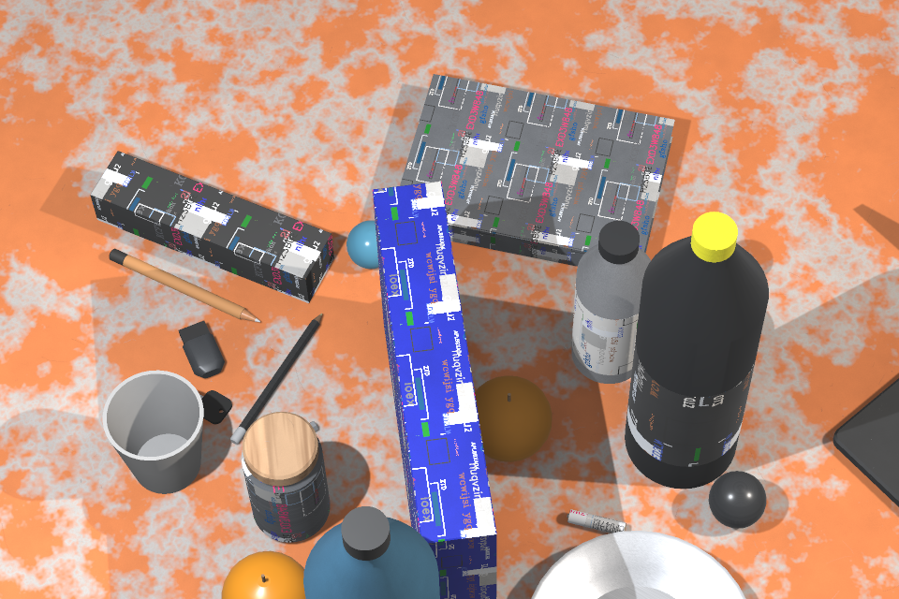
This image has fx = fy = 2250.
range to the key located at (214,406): 1.78 metres.
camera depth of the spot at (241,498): 1.74 metres.
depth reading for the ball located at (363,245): 1.81 metres.
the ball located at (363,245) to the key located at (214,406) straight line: 0.18 metres.
